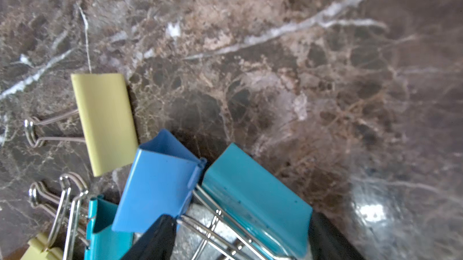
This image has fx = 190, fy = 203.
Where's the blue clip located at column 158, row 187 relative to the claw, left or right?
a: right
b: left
b
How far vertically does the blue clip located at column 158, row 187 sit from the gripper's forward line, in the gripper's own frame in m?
0.015 m up
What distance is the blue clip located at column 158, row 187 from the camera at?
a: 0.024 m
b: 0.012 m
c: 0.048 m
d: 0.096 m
d
